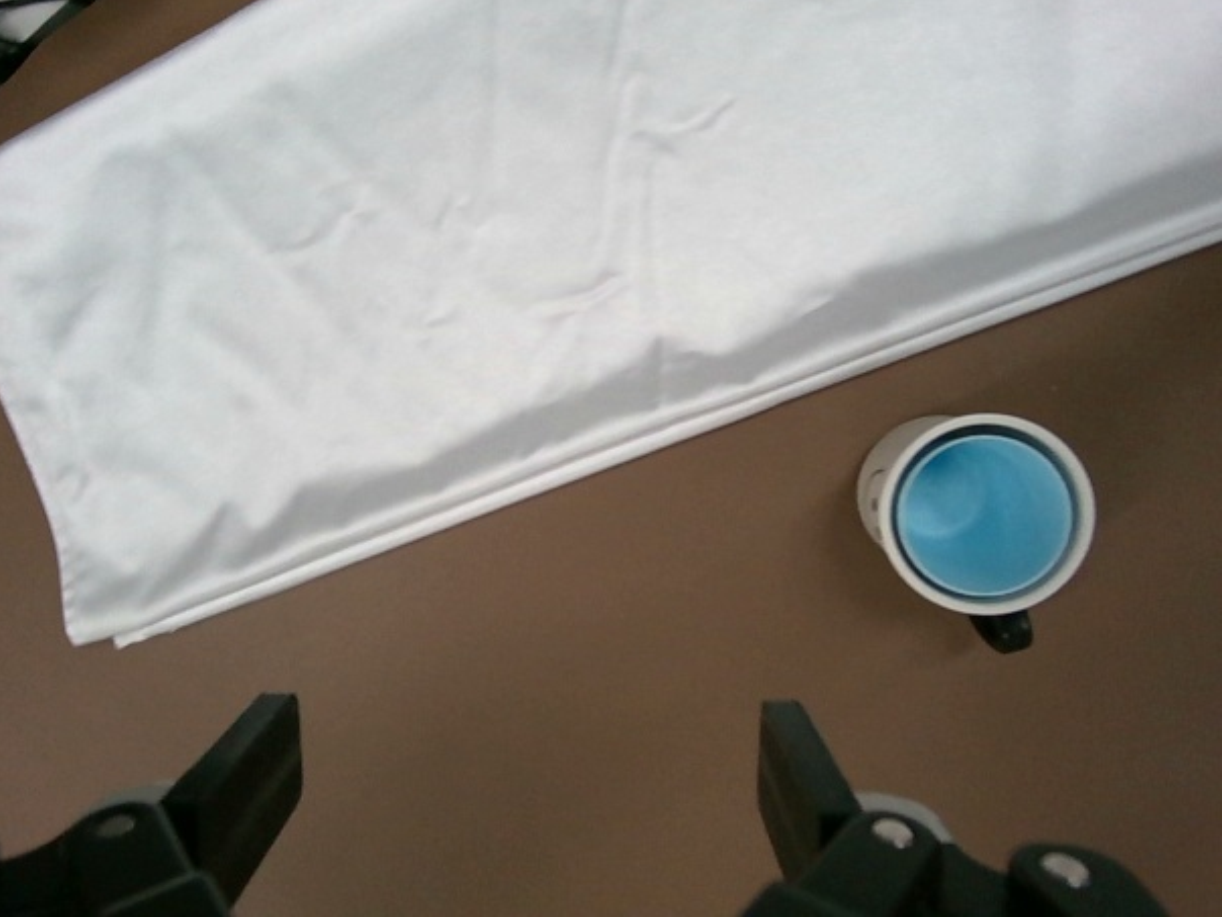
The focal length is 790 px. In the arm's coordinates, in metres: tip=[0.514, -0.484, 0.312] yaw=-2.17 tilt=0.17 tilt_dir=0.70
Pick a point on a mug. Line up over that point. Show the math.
Mug: at (976, 503)
Going straight down, the gripper lands at: (650, 520)
Error right in the image ≈ 0.182 m
Error up in the image ≈ 0.013 m
Image right, in the arm's axes = (cos(yaw), sin(yaw)) = (cos(-2.17), sin(-2.17)) = (-0.564, -0.826)
Image up, in the arm's axes = (-sin(yaw), cos(yaw)) = (0.826, -0.564)
Move = error right · image right + error up · image up = 0.182 · (-0.564, -0.826) + 0.013 · (0.826, -0.564) = (-0.092, -0.158) m
New position = tip + move = (0.514, -0.484) + (-0.092, -0.158) = (0.422, -0.642) m
Distance to move = √((-0.092)² + (-0.158)²) = 0.183 m
Lined up before moving (within 0.02 m)? 0.183 ≥ 0.02, so no
